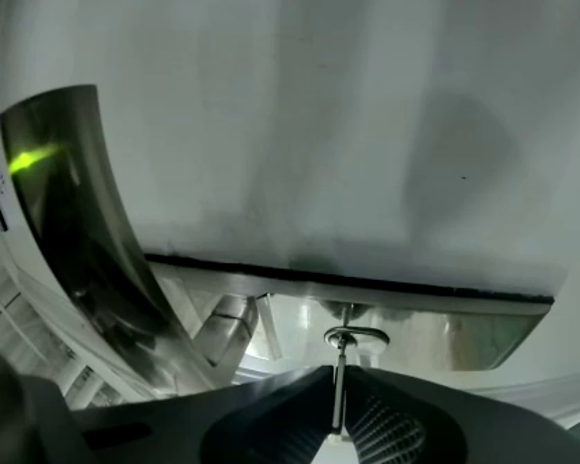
[request] camera to the point at <367, 328> distance pls
[reply] About 0.100 meters
[request] Compute the norm of the vector from the round keyhole at <356, 334> to the point at <305, 345>.
[reply] About 0.036 meters
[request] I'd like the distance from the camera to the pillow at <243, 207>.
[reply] Not in this picture
